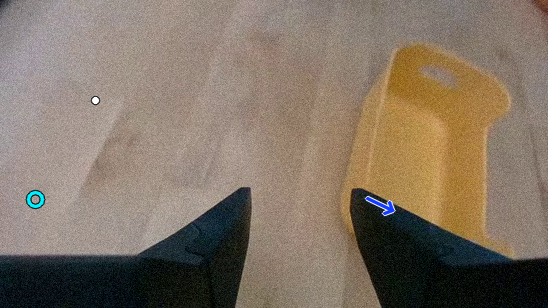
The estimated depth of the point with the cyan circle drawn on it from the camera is 17.0 centimetres.
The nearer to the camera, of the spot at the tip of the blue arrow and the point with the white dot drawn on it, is the spot at the tip of the blue arrow.
